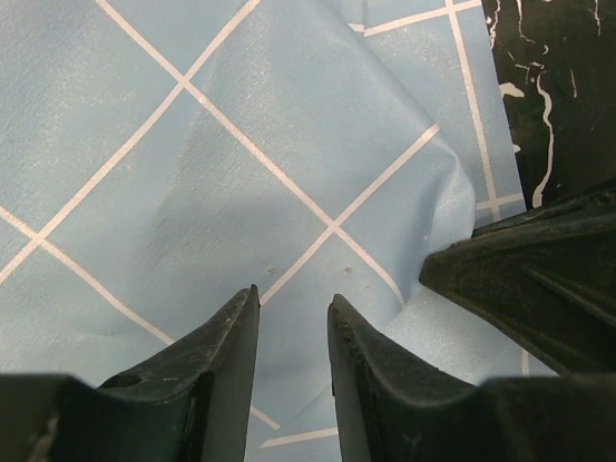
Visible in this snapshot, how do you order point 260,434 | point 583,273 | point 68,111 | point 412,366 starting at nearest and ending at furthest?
point 412,366 → point 583,273 → point 68,111 → point 260,434

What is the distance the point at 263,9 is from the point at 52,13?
0.081m

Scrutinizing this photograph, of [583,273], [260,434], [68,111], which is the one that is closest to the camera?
[583,273]

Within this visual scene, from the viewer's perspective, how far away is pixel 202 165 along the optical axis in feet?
0.576

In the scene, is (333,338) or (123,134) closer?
(333,338)

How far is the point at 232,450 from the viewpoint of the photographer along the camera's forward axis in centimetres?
9.8

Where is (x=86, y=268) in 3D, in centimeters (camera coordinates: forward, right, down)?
(17.0, -8.8, 1.5)

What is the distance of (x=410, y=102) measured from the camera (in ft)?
0.604

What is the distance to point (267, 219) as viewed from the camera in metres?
0.181

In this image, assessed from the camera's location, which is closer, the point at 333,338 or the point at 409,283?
the point at 333,338

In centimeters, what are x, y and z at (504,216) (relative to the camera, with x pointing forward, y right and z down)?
(18.9, 8.4, -0.6)

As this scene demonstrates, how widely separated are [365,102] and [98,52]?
107mm

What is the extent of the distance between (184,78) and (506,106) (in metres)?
0.133

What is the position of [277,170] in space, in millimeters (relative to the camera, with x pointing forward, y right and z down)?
(179, -12, -24)

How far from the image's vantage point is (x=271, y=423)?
18.7cm

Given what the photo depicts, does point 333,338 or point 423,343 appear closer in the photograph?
point 333,338

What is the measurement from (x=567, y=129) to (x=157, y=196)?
0.174m

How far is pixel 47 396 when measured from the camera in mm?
32

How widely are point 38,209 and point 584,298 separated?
190 millimetres

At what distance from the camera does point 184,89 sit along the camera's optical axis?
17.3cm

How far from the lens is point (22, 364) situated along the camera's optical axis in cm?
17.4

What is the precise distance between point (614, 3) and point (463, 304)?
0.145 meters

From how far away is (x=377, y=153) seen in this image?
183mm
